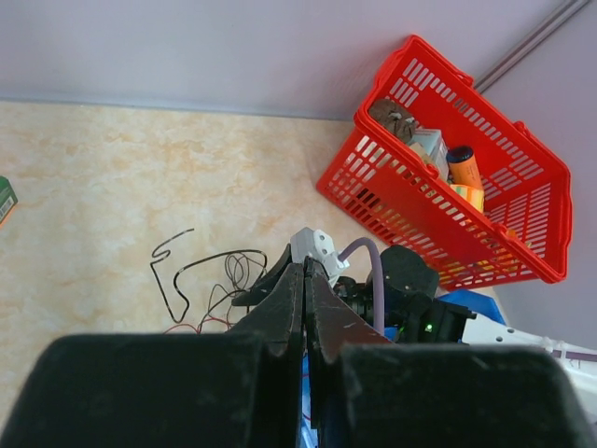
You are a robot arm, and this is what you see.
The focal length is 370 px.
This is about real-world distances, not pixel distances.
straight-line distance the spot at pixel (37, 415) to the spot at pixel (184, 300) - 56.6 centimeters.
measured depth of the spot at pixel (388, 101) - 79.7 centimeters.
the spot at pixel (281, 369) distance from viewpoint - 4.5 centimeters.
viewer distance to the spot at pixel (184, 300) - 56.3 centimeters.
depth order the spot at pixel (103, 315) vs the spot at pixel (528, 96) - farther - The spot at pixel (528, 96).
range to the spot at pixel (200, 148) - 68.6 centimeters.
